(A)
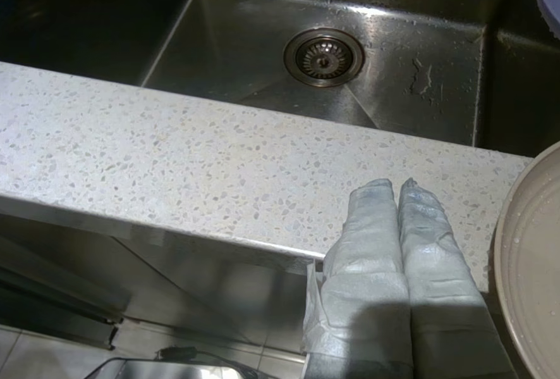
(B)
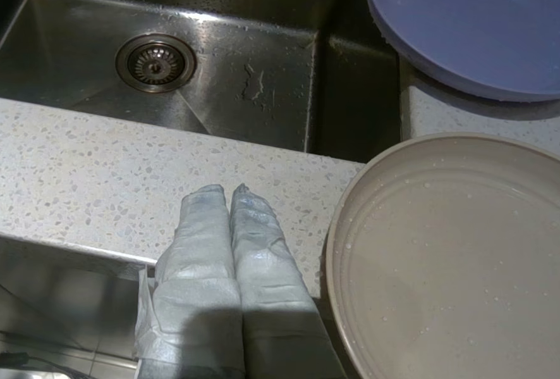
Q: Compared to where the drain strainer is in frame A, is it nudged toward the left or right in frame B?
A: left
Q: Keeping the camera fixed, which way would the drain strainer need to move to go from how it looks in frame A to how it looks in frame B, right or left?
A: left
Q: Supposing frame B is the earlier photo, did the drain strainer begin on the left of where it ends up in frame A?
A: yes
